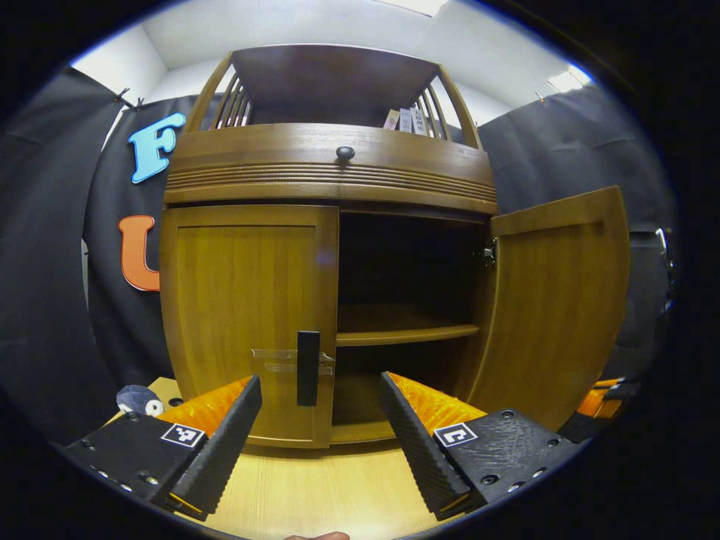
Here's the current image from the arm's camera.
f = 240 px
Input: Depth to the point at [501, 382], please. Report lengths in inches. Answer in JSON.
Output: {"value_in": 12.5}
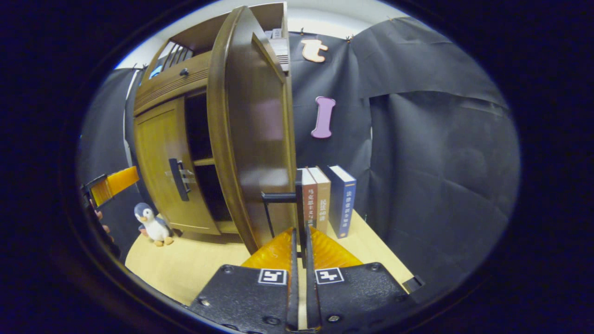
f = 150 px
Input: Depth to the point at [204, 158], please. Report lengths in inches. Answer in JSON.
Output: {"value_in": 14.4}
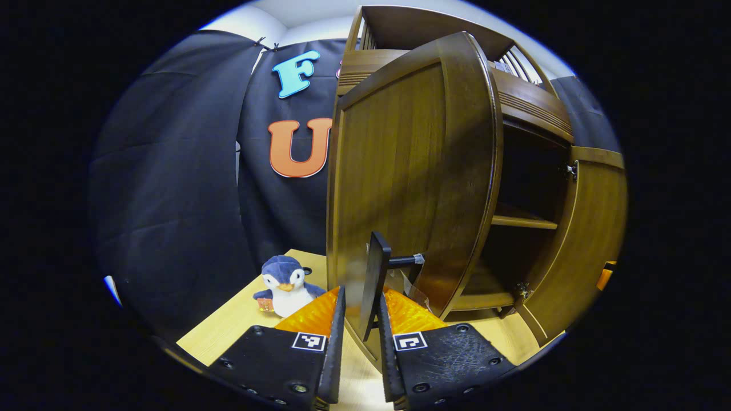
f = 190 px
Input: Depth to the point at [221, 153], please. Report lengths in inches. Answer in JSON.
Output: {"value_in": 20.7}
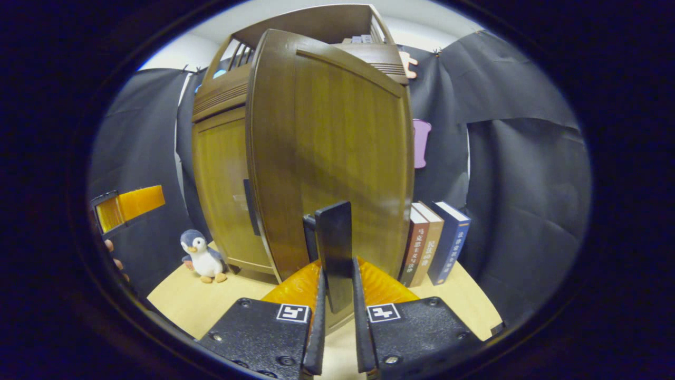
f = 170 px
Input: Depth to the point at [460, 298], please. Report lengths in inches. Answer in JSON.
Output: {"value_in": 12.3}
